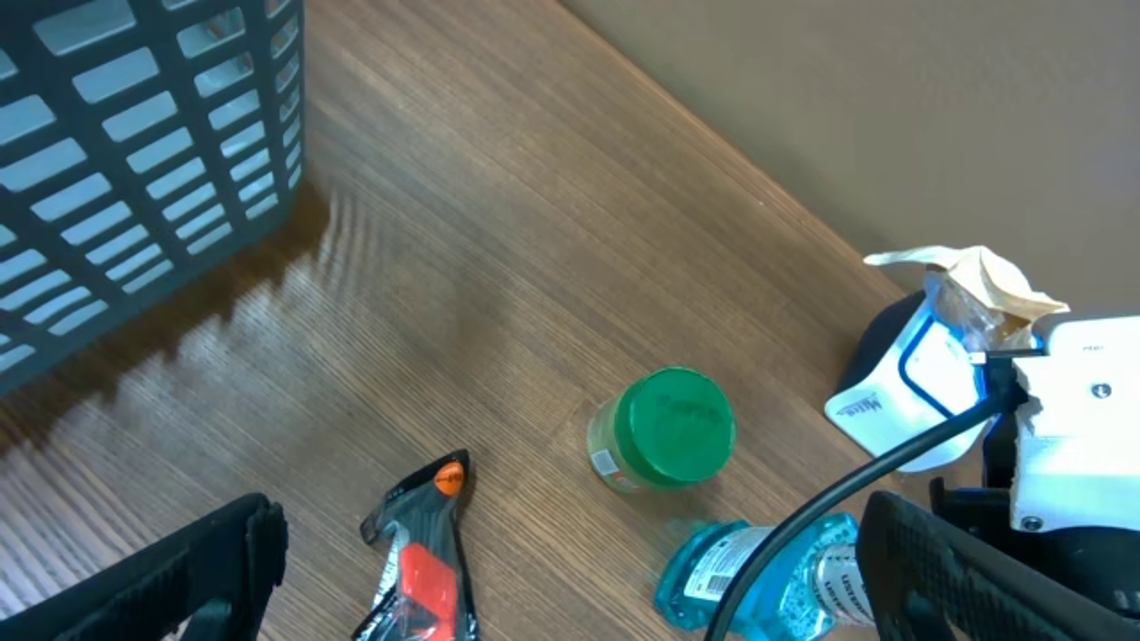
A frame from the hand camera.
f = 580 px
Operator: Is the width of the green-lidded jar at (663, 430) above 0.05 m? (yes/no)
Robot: yes
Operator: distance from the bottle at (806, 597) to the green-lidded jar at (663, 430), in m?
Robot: Around 0.105 m, point to point.
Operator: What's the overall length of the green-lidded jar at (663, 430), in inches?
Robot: around 3.7 in
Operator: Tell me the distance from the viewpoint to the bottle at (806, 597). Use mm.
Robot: Its depth is about 257 mm.
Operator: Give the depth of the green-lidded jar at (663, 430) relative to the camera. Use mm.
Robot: It's about 321 mm away.
